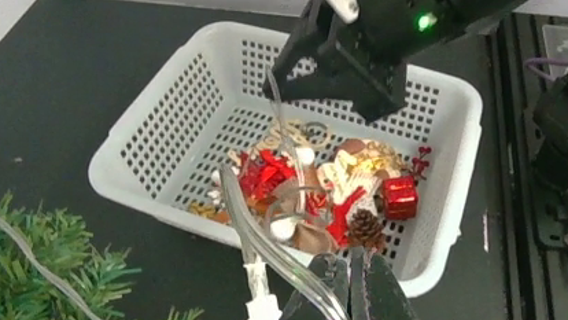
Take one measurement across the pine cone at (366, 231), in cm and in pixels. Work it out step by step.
Physical size ≈ 3.5 cm
Edges: (349, 231), (383, 231)
Apparent size = 383 − 349 = 34 px
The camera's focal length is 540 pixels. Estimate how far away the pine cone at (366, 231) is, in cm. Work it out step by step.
Distance from the camera = focal length × physical size ÷ apparent size = 540 × 3.5 ÷ 34 = 55.6 cm
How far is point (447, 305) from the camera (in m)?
0.538
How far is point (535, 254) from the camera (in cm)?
57.5
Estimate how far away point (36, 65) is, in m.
0.756
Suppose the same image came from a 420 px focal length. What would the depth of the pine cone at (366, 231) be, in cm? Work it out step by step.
Distance from the camera = focal length × physical size ÷ apparent size = 420 × 3.5 ÷ 34 = 43.2 cm
